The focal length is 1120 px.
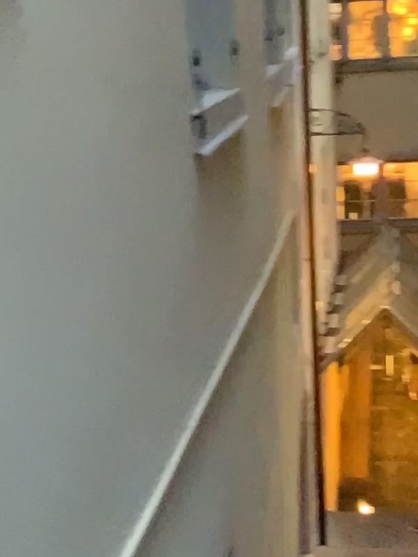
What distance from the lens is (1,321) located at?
2138 mm

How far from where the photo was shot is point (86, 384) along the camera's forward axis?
273cm

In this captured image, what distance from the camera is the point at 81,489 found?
2697 mm

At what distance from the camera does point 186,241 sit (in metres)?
4.20

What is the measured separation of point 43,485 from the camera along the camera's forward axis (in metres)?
2.40

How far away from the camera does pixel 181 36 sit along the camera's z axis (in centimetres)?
424

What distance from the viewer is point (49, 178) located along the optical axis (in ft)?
8.01
